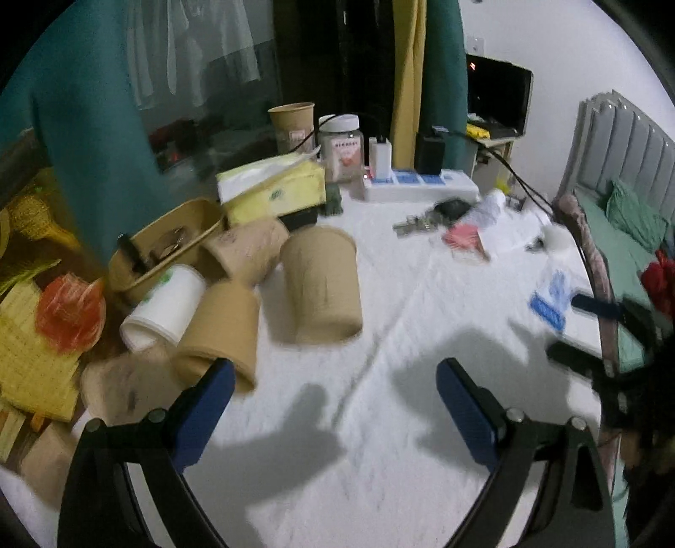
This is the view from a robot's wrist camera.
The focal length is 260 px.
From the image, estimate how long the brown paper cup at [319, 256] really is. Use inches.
Roughly 4.1 inches
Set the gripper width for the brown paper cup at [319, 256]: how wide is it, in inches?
Roughly 2.3 inches
